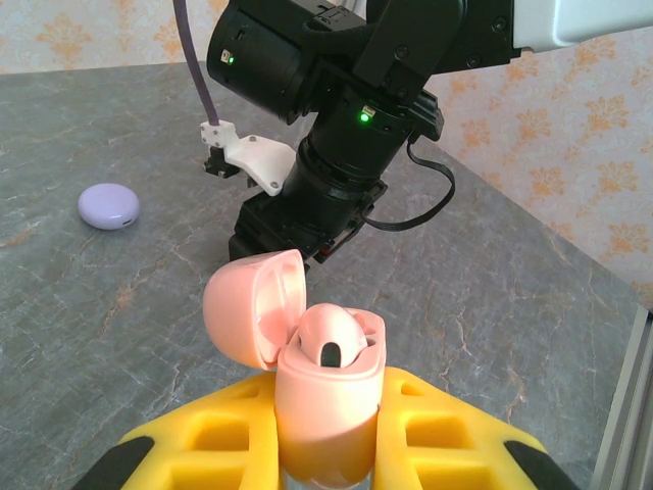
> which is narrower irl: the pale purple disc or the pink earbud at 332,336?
pink earbud
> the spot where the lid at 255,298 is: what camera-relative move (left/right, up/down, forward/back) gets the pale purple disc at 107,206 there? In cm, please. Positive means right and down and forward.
17.3, 4.4, -27.1
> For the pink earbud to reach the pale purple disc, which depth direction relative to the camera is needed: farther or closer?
farther
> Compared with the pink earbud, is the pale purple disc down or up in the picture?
up
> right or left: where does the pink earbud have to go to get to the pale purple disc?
left
